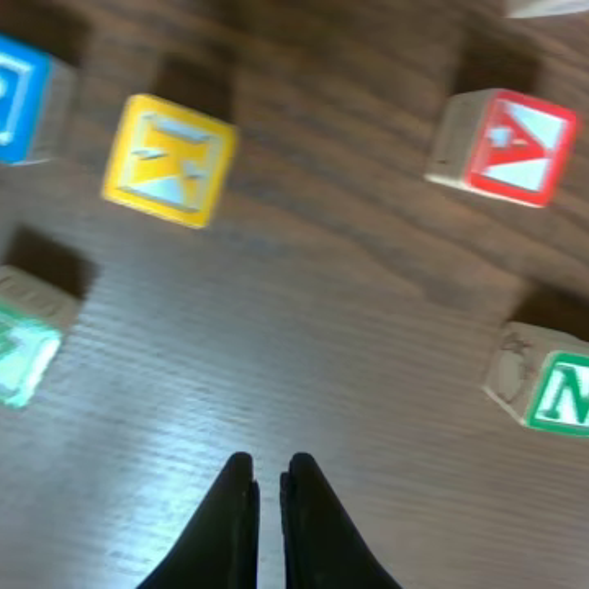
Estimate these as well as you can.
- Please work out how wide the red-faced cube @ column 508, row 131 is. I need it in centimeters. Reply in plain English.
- The red-faced cube @ column 508, row 131 is roughly 4.0 centimeters across.
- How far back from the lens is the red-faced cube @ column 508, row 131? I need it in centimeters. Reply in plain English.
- The red-faced cube @ column 508, row 131 is at a depth of 15.6 centimeters.
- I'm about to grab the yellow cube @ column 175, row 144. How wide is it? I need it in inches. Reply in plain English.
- The width across the yellow cube @ column 175, row 144 works out to 1.2 inches.
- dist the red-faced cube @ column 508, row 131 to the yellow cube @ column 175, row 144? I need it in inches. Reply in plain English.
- The distance of the red-faced cube @ column 508, row 131 from the yellow cube @ column 175, row 144 is about 3.8 inches.
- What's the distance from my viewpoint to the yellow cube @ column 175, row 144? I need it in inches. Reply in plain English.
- The range from the camera to the yellow cube @ column 175, row 144 is 5.8 inches.
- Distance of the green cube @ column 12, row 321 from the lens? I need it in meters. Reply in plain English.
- The distance between the lens and the green cube @ column 12, row 321 is 0.156 meters.
